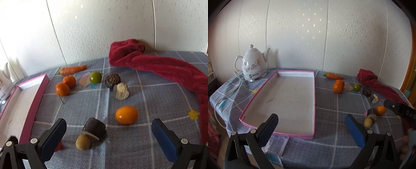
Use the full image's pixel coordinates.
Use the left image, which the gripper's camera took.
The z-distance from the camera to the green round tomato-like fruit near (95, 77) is twenty-eight centimetres.
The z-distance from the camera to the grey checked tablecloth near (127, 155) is thirteen centimetres.
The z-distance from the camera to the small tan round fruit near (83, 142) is fifteen centimetres.
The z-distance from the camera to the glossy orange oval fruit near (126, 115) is sixteen centimetres.
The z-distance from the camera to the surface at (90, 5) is twenty-nine centimetres.
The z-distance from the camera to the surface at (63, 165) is thirteen centimetres.
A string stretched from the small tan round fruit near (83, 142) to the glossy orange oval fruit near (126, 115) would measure eight centimetres.
